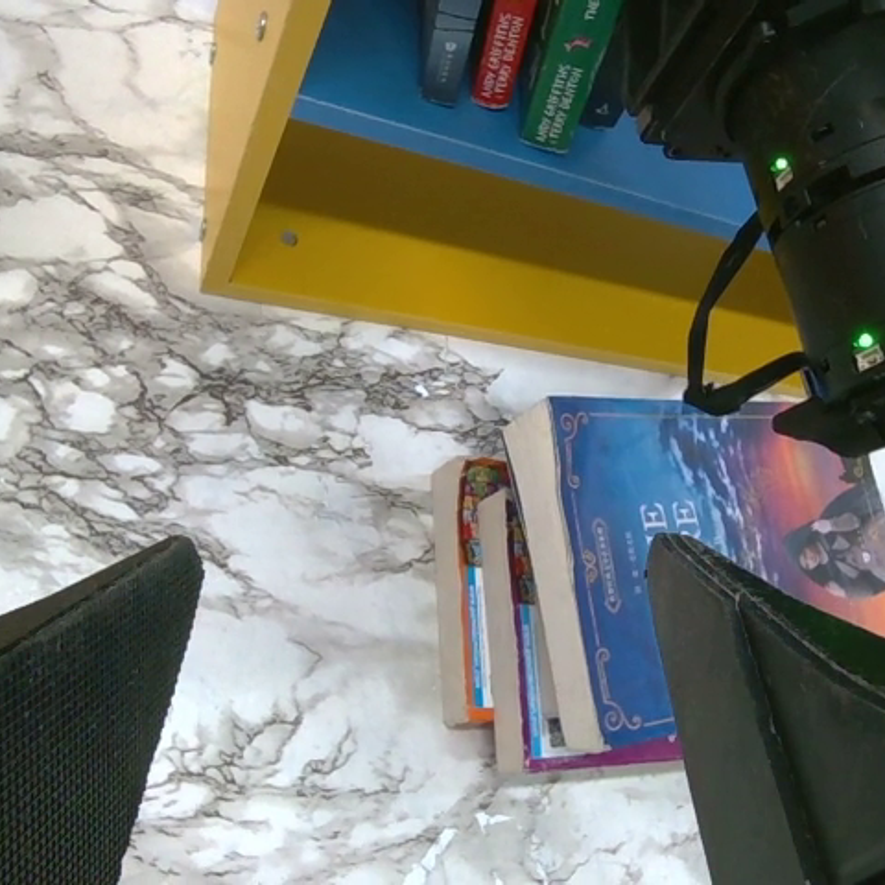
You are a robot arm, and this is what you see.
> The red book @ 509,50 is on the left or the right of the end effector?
Right.
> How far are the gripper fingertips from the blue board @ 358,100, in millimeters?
230 mm.
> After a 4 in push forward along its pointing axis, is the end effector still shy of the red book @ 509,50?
Yes.
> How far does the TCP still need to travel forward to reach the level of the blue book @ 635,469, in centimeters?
14.1 cm.
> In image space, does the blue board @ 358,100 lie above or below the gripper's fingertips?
Above.
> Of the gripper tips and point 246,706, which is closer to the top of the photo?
The gripper tips.
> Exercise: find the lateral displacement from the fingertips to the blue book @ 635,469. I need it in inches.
Right 3.4 in.
